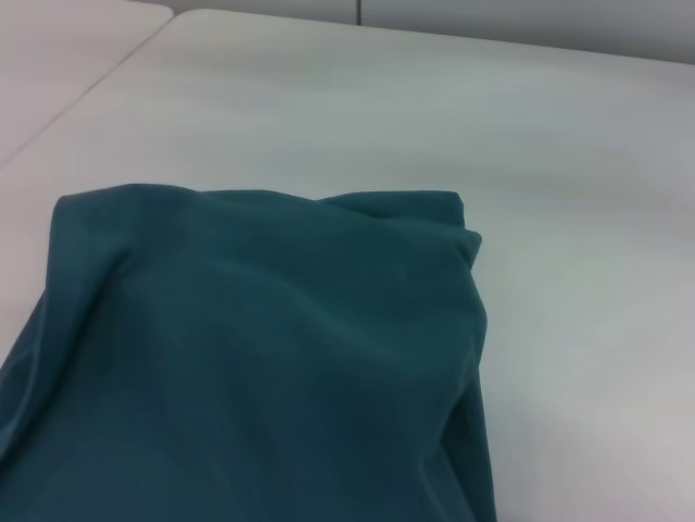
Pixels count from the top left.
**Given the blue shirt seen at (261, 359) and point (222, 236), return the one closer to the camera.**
blue shirt seen at (261, 359)

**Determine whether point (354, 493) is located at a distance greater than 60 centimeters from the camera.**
no

